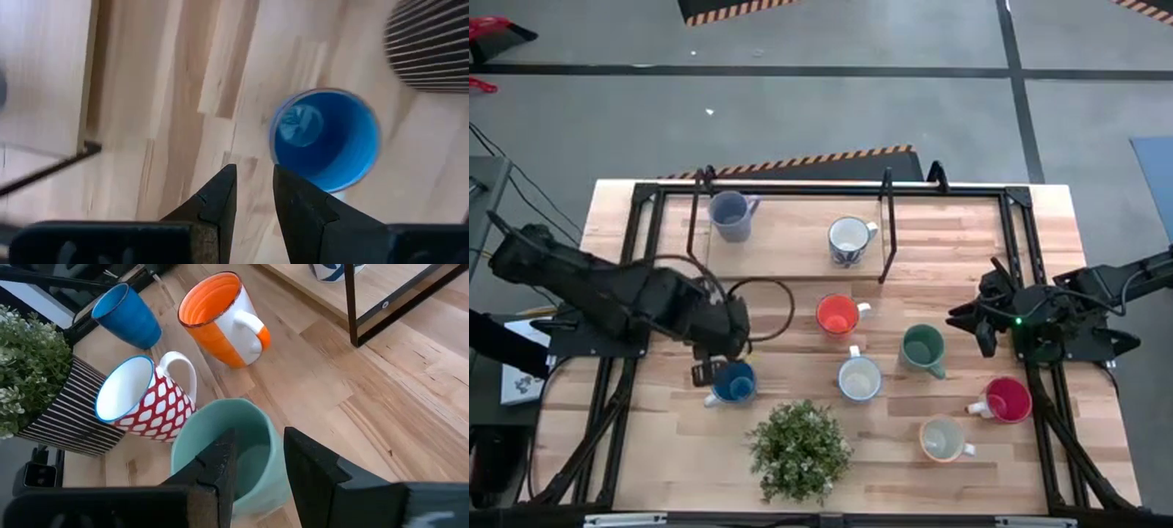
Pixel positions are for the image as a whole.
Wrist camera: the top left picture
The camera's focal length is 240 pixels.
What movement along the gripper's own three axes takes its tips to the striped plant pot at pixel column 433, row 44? right: 6.2 inches; up: 2.3 inches; forward: 4.7 inches
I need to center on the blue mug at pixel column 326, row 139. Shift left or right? right
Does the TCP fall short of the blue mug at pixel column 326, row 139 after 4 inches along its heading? yes
